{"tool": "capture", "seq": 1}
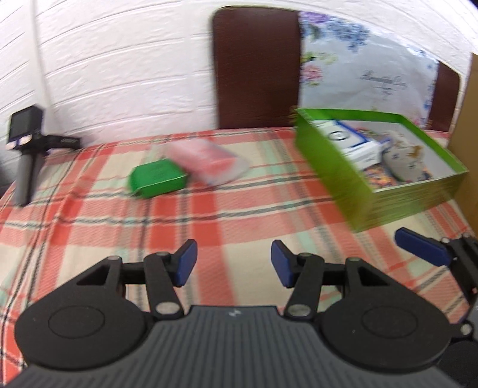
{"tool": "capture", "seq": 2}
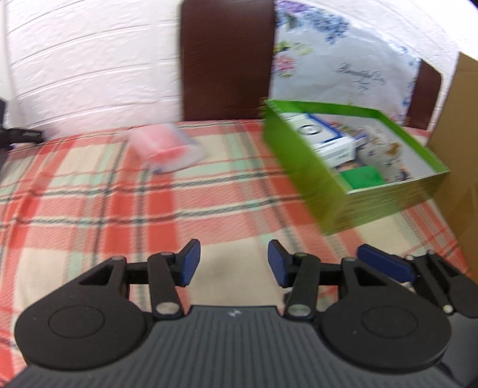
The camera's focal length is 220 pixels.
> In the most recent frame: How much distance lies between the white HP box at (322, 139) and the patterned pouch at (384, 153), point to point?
9.4 cm.
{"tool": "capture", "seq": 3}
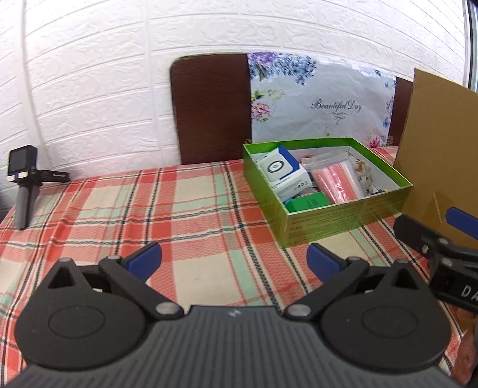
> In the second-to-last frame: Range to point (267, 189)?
26.8 cm.
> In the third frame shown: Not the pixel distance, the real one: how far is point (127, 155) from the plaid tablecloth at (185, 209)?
23.7 cm.
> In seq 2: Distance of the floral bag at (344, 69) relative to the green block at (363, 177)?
28.8 cm.
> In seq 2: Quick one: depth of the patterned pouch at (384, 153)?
25.4 cm.
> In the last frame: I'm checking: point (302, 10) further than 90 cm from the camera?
No.
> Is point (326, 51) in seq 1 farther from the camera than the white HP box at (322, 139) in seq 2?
Yes.
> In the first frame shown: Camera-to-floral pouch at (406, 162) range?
25.1 cm.
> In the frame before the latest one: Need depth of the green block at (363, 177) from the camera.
24.7 cm.
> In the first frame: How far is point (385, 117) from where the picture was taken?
36.1 cm.
